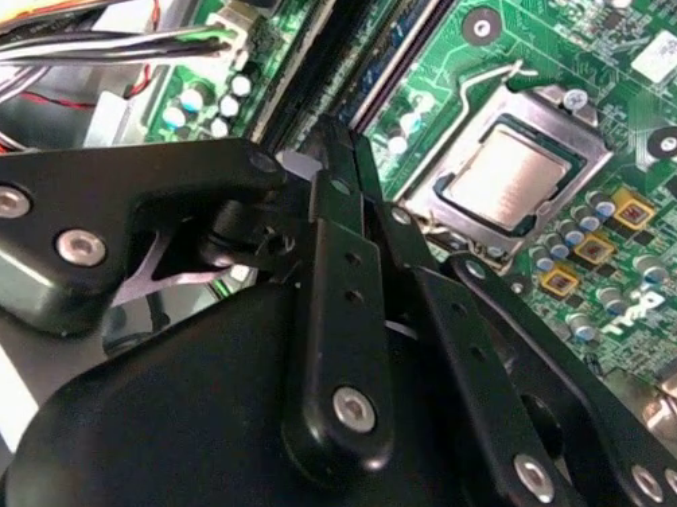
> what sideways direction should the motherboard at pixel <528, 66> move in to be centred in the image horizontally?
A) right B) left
B) left
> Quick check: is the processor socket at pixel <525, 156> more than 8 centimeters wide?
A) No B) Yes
A) No
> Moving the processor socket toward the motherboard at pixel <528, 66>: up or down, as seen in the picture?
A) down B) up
B) up
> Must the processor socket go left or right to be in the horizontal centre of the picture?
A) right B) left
B) left
